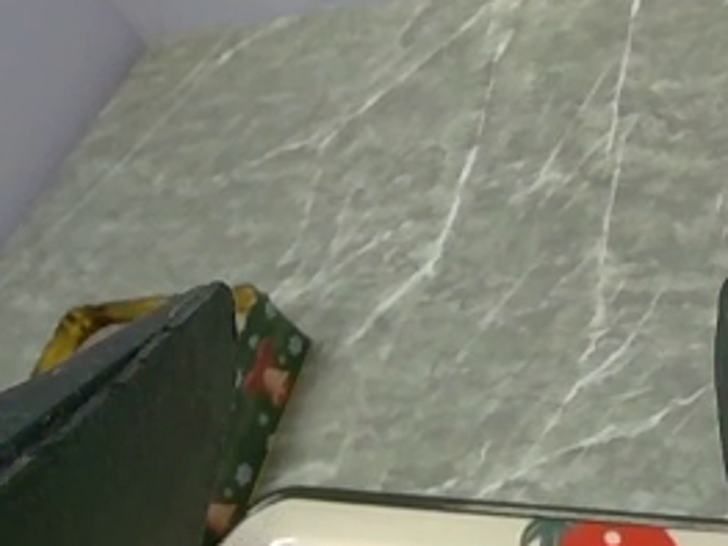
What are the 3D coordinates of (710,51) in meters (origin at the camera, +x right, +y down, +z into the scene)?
(0.205, -0.131, 0.620)

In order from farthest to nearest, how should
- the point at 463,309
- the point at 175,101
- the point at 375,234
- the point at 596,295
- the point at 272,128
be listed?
the point at 175,101, the point at 272,128, the point at 375,234, the point at 463,309, the point at 596,295

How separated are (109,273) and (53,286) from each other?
2.28 inches

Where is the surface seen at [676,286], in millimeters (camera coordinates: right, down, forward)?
(156, 7, 531)

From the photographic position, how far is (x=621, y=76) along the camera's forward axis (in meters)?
0.653

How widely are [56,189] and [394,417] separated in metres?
0.505

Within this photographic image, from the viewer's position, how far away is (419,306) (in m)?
0.632

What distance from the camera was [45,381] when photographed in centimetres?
11.1

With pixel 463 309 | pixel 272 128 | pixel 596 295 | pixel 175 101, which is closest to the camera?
pixel 596 295

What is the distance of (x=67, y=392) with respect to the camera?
10.7cm

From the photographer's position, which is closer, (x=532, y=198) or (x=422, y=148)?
(x=532, y=198)

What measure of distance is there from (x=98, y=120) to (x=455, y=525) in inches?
25.09

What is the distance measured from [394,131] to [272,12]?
0.267 m

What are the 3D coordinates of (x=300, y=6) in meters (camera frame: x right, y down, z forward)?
(-0.054, -0.229, 0.934)

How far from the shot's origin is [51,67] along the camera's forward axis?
1019 mm

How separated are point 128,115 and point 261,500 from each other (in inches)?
20.30

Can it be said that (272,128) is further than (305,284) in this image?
Yes

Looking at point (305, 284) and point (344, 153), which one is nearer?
point (305, 284)

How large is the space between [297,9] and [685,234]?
0.496m

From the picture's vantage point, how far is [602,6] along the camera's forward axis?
70.6cm

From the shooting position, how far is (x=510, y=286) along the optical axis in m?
0.597

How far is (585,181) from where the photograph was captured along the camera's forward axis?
613mm

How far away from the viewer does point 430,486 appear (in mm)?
549
